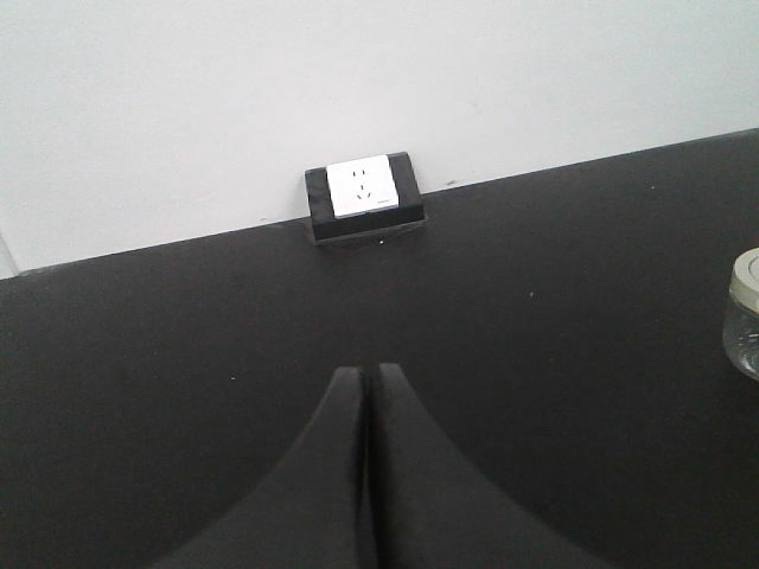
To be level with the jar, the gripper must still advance 25.4 cm.
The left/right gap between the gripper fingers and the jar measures 26.3 cm to the right.
